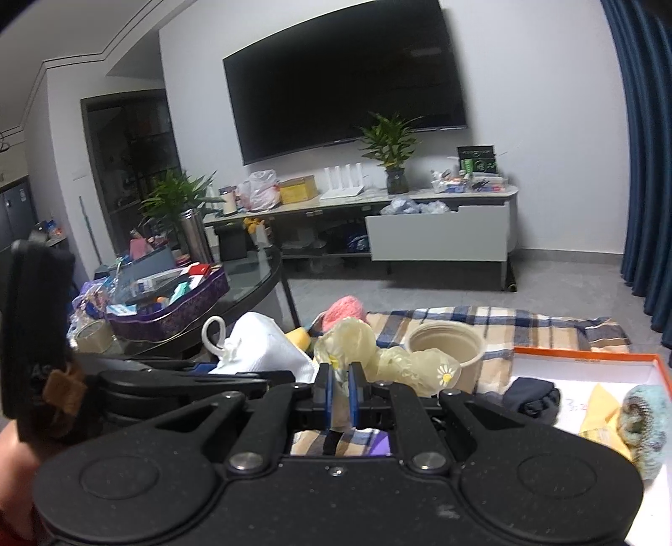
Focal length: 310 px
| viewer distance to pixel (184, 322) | 56 cm |
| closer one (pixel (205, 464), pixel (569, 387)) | pixel (205, 464) |
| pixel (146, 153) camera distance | 302 cm |
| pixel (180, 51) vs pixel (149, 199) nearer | pixel (149, 199) |
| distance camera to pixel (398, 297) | 146 cm |
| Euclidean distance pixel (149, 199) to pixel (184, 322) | 61 cm |
